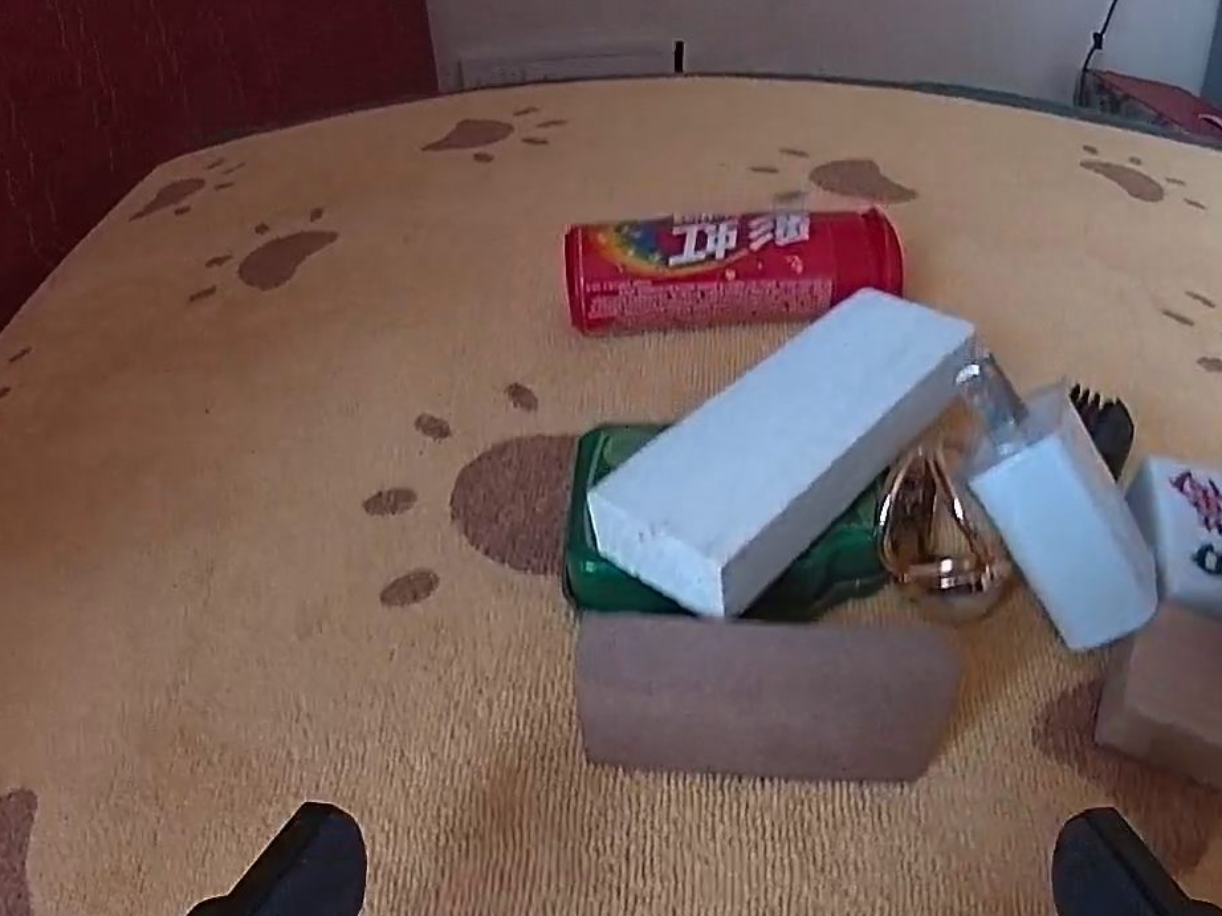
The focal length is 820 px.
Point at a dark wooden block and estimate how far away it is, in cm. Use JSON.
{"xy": [764, 700], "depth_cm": 12.4}
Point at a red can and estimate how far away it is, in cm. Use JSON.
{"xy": [733, 269], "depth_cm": 20.2}
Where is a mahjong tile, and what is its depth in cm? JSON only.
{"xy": [1194, 521], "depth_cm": 15.5}
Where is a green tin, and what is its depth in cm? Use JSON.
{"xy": [594, 579], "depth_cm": 14.8}
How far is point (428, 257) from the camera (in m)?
0.252
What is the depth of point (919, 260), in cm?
25.0
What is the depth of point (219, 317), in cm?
23.7
